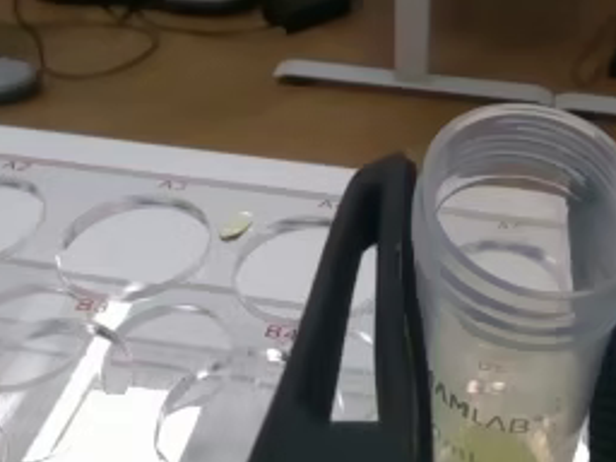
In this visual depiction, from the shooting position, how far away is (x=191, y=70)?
176.4cm

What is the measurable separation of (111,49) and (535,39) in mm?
983

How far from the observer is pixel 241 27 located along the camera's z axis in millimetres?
1899

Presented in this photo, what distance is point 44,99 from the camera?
170.8 cm

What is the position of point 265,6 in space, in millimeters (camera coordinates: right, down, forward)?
(-93, -537, 1893)

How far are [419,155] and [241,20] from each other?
68.5 cm

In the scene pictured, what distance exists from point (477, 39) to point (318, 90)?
43.8cm

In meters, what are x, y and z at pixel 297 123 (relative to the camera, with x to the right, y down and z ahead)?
(-0.016, -0.215, 1.587)

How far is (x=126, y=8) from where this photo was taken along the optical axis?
1.999 metres

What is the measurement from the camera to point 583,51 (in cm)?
176.2

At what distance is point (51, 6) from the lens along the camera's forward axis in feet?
6.654

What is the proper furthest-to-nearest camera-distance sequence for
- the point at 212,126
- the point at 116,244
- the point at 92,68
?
1. the point at 92,68
2. the point at 212,126
3. the point at 116,244

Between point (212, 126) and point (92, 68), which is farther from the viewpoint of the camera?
point (92, 68)

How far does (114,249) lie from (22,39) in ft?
5.883

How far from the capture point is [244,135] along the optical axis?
1561 mm

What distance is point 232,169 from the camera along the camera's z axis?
30.3 cm

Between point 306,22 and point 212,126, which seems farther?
point 306,22
